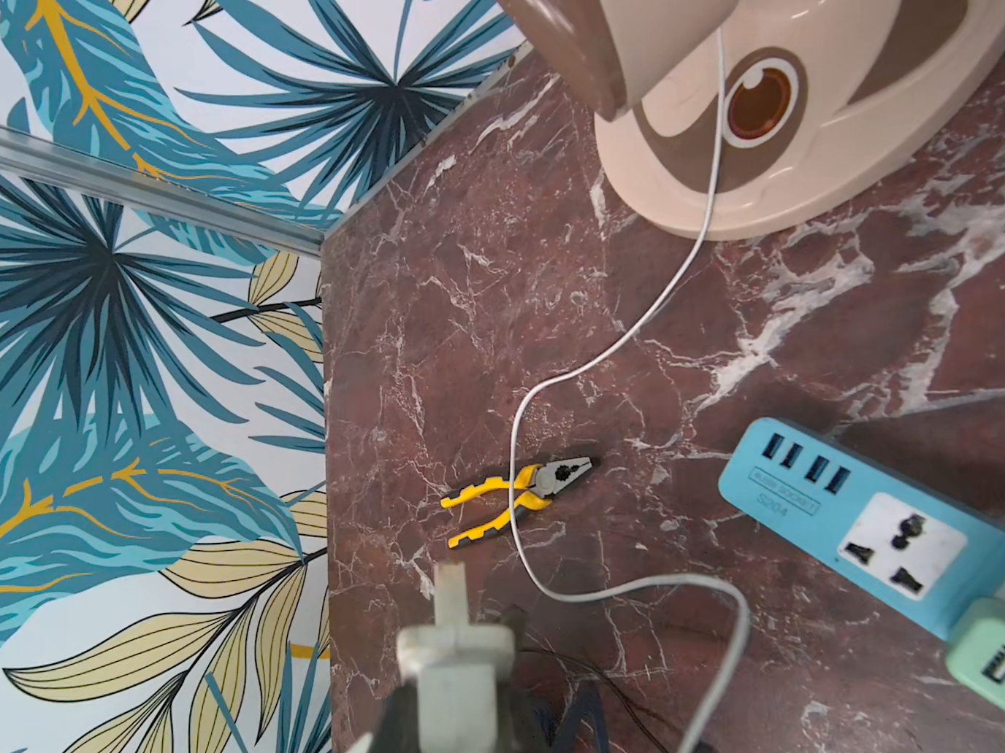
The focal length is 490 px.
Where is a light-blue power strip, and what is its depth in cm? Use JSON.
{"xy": [916, 549], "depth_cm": 21.9}
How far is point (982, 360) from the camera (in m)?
0.227
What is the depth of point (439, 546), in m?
0.512
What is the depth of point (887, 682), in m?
0.247
